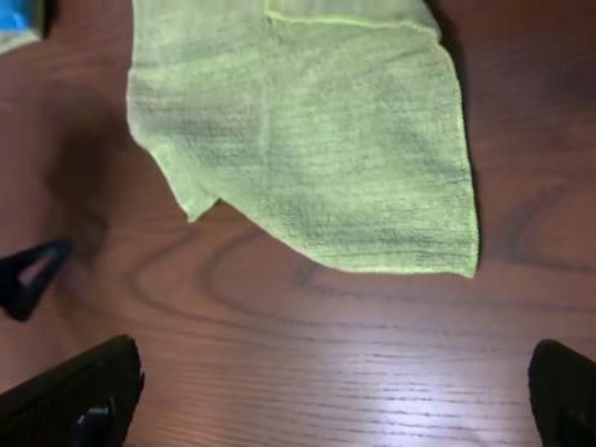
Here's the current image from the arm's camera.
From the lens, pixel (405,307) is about 261 mm away.
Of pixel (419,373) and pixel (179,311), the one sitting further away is pixel (179,311).
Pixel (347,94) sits 284 mm from the camera.
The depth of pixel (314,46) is 298 mm.
